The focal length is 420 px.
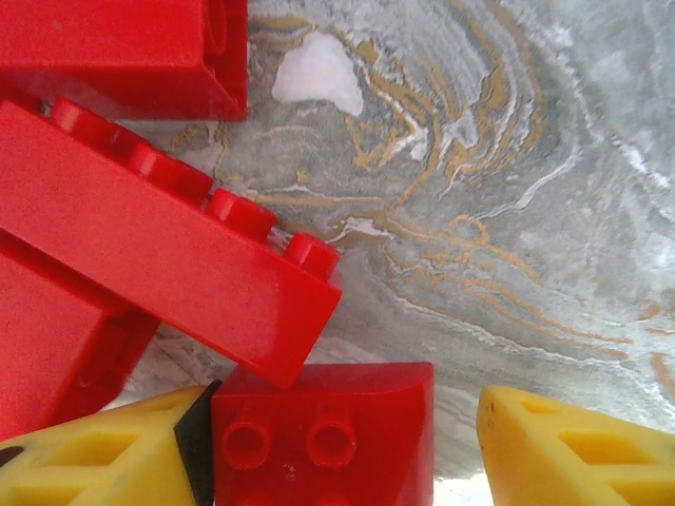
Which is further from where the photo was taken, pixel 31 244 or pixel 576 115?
pixel 576 115

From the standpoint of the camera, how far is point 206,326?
68 millimetres

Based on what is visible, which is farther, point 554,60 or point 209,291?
point 554,60

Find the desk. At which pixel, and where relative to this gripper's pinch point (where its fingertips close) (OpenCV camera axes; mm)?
(506, 211), offset (38, -45, 5)

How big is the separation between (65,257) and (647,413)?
13.0 cm

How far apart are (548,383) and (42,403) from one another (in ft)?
0.35

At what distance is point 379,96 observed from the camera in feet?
0.32

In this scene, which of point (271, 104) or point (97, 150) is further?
point (271, 104)

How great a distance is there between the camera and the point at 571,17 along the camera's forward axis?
9.6cm

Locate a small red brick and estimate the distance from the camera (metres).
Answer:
(322, 427), 0.072 metres

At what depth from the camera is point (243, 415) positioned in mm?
75

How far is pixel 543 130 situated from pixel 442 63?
0.03 meters

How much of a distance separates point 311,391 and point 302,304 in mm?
19

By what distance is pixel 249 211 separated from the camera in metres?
0.07

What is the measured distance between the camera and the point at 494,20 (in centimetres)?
9.6

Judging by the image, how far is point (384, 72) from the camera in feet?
0.32

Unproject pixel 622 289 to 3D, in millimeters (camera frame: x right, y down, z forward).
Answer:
(68, 9, 99)

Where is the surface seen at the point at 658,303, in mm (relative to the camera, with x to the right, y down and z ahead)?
(76, 12, 99)

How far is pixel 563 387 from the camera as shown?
0.328 ft
